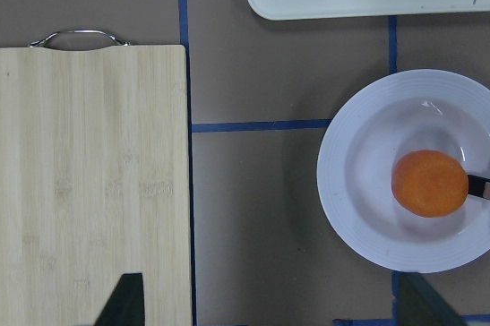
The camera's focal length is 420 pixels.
Question: Relative to my gripper, is the orange at (430, 182) on the left or the right?
(A) left (B) right
Answer: (B)

Question: Relative to my gripper, is the bamboo cutting board at (81, 132) on the left or the right?
(A) left (B) right
Answer: (A)

Question: Relative to my gripper, is the white round plate at (416, 109) on the left or the right?
(A) left (B) right
Answer: (B)

